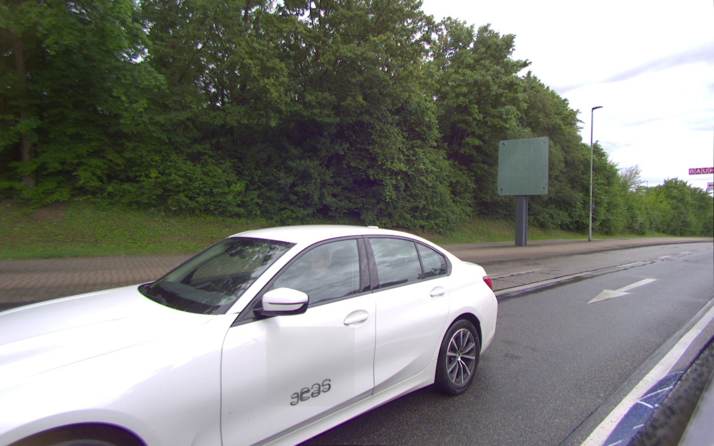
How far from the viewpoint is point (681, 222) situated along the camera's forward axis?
195 feet

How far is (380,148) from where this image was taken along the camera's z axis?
1730cm

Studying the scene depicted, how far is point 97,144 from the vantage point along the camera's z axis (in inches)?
629

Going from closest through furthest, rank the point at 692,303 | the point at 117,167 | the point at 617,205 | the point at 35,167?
the point at 692,303 < the point at 35,167 < the point at 117,167 < the point at 617,205

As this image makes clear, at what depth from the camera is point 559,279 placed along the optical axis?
32.9ft

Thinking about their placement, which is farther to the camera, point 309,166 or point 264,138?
point 264,138

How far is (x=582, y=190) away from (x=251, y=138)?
32286 millimetres

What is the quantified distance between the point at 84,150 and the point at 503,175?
68.3ft

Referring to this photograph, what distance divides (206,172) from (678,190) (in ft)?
252

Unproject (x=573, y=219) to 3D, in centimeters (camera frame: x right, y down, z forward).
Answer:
(2221, 7, 3708)

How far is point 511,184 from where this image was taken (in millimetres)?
21909

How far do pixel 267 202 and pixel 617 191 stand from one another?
42814mm

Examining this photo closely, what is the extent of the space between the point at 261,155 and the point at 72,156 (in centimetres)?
701

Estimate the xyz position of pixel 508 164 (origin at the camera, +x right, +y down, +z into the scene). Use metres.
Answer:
(9.33, -3.14, 22.03)

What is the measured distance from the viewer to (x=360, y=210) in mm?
20295

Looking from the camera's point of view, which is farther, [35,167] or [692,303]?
[35,167]

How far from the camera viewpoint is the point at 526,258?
15.1 metres

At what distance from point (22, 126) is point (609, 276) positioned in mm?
18181

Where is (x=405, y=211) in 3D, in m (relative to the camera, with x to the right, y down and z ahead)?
(3.22, -0.44, 22.17)

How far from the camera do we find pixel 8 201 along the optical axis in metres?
13.1

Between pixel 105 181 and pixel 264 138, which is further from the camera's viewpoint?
pixel 264 138

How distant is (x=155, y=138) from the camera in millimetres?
14196

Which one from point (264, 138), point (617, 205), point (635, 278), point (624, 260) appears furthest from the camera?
point (617, 205)
